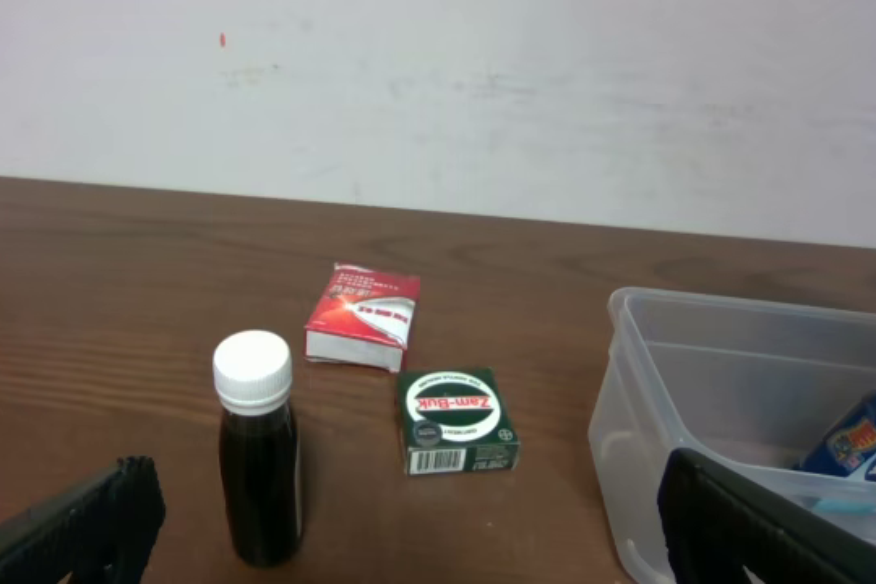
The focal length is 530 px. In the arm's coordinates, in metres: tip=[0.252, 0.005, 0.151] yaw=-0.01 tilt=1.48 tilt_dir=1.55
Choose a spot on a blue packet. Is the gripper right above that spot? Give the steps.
Blue packet: pixel (865, 451)
Spot straight below the gripper: below the image
Gap right in the image ~ 0.235 m
Gap up in the image ~ 0.110 m
Image right, in the arm's axes = (cos(yaw), sin(yaw)) = (cos(-0.01), sin(-0.01)) = (1.000, -0.010)
Image up, in the arm's axes = (-sin(yaw), cos(yaw)) = (0.010, 1.000)
Move = gap right * image right + gap up * image up = 0.235 * (1.000, -0.010) + 0.110 * (0.010, 1.000) = (0.236, 0.108) m
Goal = tip + move = (0.252, 0.005) + (0.236, 0.108) = (0.488, 0.113) m
Distance to move = sqrt(0.236**2 + 0.108**2) = 0.260 m
Lined up (within 0.02 m)? 0.260 >= 0.02, so no
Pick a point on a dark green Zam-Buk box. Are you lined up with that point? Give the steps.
Dark green Zam-Buk box: pixel (456, 429)
Spot straight below the gripper: below the image
Gap right in the image ~ 0.047 m
Gap up in the image ~ 0.148 m
Image right, in the arm's axes = (cos(yaw), sin(yaw)) = (cos(-0.01), sin(-0.01)) = (1.000, -0.010)
Image up, in the arm's axes = (-sin(yaw), cos(yaw)) = (0.010, 1.000)
Move = gap right * image right + gap up * image up = 0.047 * (1.000, -0.010) + 0.148 * (0.010, 1.000) = (0.048, 0.148) m
Goal = tip + move = (0.252, 0.005) + (0.048, 0.148) = (0.300, 0.153) m
Distance to move = sqrt(0.048**2 + 0.148**2) = 0.156 m
Lined up (within 0.02 m)? 0.156 >= 0.02, so no
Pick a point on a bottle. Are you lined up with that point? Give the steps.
Bottle: pixel (258, 443)
Spot straight below the gripper: below the image
Gap right in the image ~ -0.046 m
Gap up in the image ~ 0.083 m
Image right, in the arm's axes = (cos(yaw), sin(yaw)) = (cos(-0.01), sin(-0.01)) = (1.000, -0.010)
Image up, in the arm's axes = (-sin(yaw), cos(yaw)) = (0.010, 1.000)
Move = gap right * image right + gap up * image up = -0.046 * (1.000, -0.010) + 0.083 * (0.010, 1.000) = (-0.045, 0.083) m
Goal = tip + move = (0.252, 0.005) + (-0.045, 0.083) = (0.207, 0.088) m
Distance to move = sqrt((-0.045)**2 + 0.083**2) = 0.094 m
Lined up (within 0.02 m)? 0.094 >= 0.02, so no
